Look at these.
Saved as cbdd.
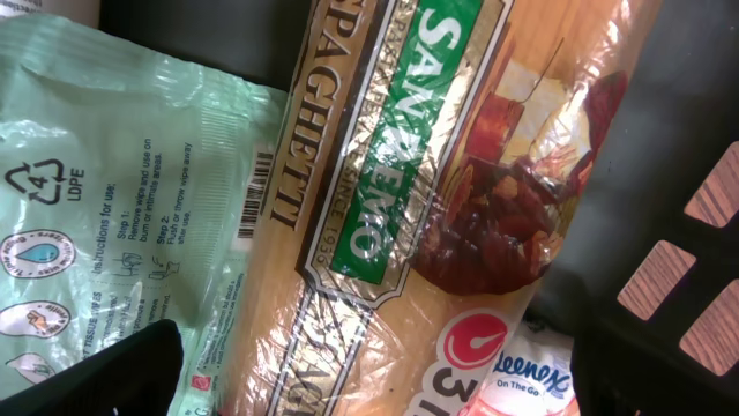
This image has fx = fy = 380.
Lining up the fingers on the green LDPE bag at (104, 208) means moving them 5.6 centimeters left and 3.7 centimeters up.
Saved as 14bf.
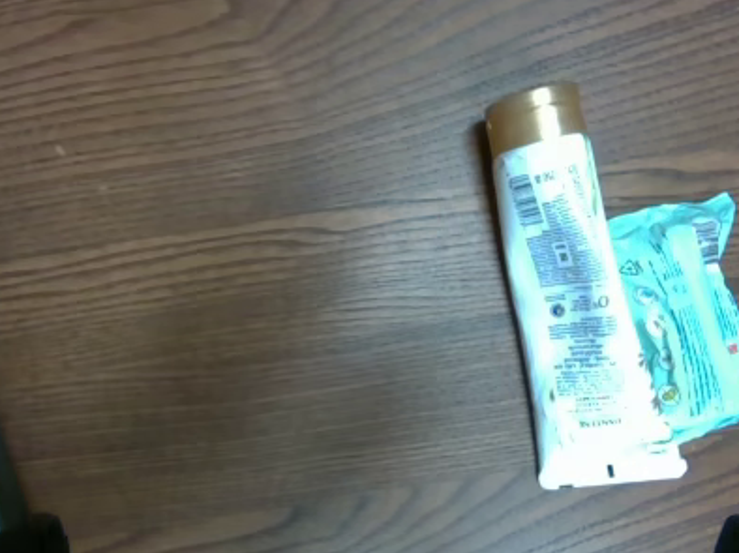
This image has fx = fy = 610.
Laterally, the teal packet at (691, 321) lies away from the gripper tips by 16.3 centimeters right.
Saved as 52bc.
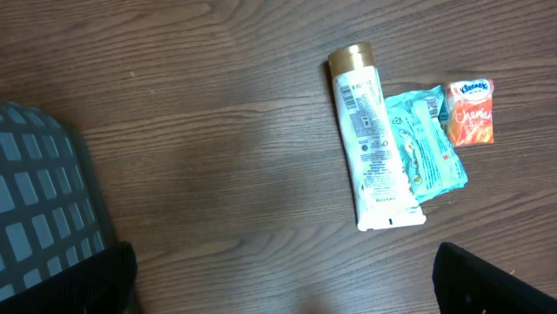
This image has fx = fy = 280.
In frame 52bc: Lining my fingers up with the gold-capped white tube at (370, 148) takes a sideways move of 9.9 centimeters right.
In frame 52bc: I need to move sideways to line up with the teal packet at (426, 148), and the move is 16.6 centimeters right.
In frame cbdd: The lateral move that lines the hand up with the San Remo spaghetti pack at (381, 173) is 0.3 centimeters right.
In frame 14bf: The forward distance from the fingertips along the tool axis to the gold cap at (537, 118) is 23.8 centimeters.
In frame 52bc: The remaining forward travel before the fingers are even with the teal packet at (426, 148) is 22.0 centimeters.
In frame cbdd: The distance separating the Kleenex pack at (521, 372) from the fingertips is 5.9 centimeters.
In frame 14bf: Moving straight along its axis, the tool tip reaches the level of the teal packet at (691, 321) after 21.8 centimeters.
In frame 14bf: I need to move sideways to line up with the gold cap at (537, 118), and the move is 7.6 centimeters right.
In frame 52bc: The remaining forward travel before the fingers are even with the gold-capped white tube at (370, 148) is 21.2 centimeters.
